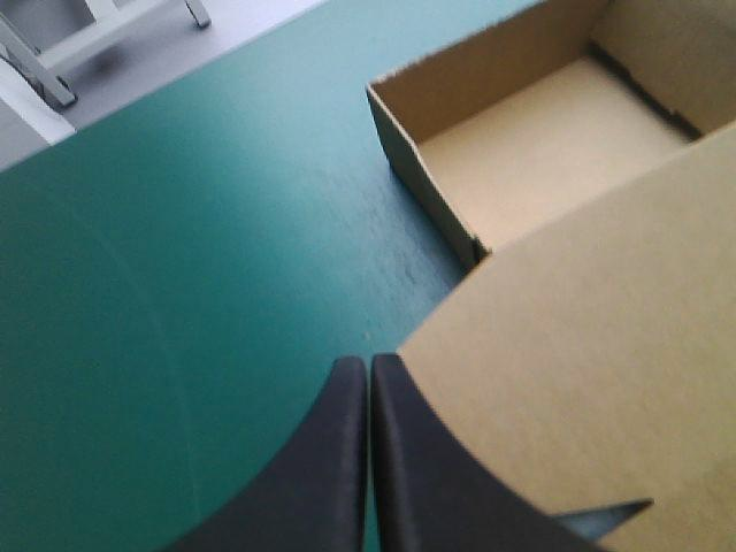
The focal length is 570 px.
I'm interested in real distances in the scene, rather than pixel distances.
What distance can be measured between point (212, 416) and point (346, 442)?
0.415 meters

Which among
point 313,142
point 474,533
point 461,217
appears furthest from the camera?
point 313,142

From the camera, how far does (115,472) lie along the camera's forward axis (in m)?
0.459

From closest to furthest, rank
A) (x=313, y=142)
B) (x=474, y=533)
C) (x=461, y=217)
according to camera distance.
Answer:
(x=474, y=533), (x=461, y=217), (x=313, y=142)

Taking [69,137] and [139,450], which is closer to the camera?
[139,450]

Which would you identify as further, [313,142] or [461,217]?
[313,142]

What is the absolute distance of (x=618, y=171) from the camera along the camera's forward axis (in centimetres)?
49.3

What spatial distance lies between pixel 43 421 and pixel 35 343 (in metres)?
0.080

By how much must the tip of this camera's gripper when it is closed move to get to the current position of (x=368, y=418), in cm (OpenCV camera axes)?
(-0.1, -0.1, -1.7)

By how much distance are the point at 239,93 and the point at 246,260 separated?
222 millimetres

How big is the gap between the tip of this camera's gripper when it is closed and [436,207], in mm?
356

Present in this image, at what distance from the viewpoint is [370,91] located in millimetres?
470

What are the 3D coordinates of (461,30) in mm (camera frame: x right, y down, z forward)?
(107, -237, 623)

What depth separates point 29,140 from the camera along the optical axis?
3.947ft

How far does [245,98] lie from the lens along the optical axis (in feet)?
2.110

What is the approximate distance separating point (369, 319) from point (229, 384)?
0.129 metres

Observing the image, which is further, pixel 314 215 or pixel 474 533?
pixel 314 215

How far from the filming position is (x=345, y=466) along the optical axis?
0.252 ft

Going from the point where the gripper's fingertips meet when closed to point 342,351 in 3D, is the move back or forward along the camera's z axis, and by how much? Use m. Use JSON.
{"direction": "forward", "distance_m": 0.349}

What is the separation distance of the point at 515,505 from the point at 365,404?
0.036m

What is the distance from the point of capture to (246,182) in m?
0.581

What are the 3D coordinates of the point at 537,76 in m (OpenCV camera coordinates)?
(0.168, -0.165, 0.552)

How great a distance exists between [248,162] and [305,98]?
0.099 m

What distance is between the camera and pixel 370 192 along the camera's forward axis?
0.542 meters

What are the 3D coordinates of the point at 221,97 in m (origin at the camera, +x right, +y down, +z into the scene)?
(-0.162, -0.172, 0.652)

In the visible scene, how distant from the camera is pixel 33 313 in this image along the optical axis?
1.822 ft

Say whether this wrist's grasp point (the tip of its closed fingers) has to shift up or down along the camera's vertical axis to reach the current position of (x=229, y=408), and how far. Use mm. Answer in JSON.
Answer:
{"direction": "down", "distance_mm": 100}
